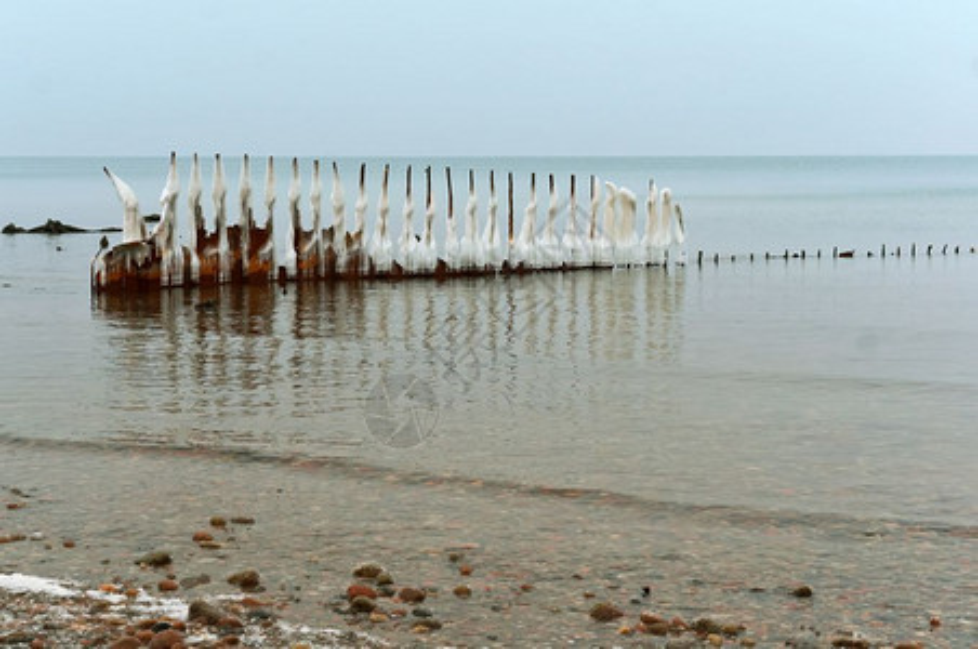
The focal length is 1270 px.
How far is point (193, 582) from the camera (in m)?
10.141
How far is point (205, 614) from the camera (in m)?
8.961
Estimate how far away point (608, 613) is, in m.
9.344
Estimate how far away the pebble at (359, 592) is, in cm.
975.8
